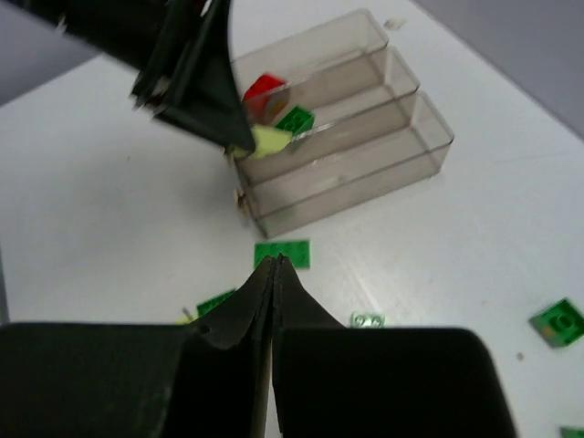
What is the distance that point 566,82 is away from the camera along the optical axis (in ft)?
1.270

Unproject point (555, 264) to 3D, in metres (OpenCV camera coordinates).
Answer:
(0.267, 0.040, 0.359)

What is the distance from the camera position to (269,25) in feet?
1.899

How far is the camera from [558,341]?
0.318 metres

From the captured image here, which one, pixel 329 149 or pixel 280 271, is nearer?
pixel 280 271

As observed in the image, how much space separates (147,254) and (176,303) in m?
0.079

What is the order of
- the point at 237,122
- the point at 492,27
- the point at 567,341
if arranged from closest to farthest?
1. the point at 237,122
2. the point at 567,341
3. the point at 492,27

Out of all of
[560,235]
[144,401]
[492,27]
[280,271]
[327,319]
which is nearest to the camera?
[144,401]

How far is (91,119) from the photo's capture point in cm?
56.1

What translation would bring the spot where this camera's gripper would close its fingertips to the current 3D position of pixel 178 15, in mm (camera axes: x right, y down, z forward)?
(-73, -162, 98)

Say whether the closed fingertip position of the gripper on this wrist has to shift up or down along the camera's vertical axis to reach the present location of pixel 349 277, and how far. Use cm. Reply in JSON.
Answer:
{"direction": "down", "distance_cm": 4.2}

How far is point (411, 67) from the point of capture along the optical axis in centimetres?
49.3

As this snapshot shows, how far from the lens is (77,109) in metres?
0.577

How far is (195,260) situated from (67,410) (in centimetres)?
41.2

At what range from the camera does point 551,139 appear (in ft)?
1.358

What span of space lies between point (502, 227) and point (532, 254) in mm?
39

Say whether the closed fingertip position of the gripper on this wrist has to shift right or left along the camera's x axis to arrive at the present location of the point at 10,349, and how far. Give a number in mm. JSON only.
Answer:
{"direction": "left", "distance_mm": 20}

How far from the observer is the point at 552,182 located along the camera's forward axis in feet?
1.291

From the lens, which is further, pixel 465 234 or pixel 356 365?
pixel 465 234

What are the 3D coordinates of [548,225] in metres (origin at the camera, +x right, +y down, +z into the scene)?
(0.273, 0.001, 0.375)

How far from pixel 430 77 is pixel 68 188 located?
1.745ft

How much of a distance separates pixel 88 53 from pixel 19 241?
14.43 inches

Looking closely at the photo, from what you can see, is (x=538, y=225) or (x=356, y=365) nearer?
(x=356, y=365)

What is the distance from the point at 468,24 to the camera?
18.31 inches

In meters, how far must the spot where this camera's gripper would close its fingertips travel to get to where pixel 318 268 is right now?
0.255

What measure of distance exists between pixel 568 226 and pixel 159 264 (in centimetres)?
46.0

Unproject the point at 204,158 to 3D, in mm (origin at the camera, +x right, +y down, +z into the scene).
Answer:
(-120, -91, 490)
